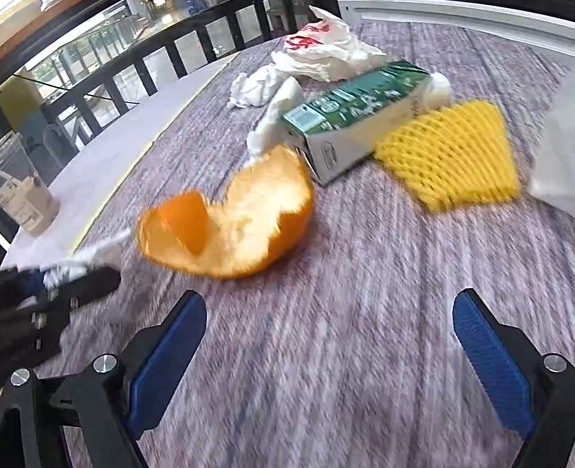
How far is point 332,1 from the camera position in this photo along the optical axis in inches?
47.54

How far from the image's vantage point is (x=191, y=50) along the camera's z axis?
121.2 centimetres

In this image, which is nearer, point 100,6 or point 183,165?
point 183,165

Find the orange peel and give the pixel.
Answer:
(230, 222)

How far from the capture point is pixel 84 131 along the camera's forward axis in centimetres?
115.0

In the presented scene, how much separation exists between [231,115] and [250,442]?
0.349 metres

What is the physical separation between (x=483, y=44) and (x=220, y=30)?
1.200 metres

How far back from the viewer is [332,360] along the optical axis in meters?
0.158

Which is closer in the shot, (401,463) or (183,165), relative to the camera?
(401,463)

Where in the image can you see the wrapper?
(76, 266)

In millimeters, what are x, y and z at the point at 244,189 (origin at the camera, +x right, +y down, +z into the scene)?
(-26, -27, 206)

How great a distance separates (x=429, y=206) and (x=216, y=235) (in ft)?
0.418

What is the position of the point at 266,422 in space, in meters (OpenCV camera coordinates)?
(-0.013, 0.091, 0.146)

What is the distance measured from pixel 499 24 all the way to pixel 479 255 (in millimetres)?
559

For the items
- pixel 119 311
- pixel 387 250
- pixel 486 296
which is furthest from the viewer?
pixel 119 311

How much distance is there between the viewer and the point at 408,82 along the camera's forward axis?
22.1 centimetres

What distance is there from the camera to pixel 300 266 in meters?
0.204

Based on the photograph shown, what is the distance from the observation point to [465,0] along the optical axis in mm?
484

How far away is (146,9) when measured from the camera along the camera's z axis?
104.8 centimetres
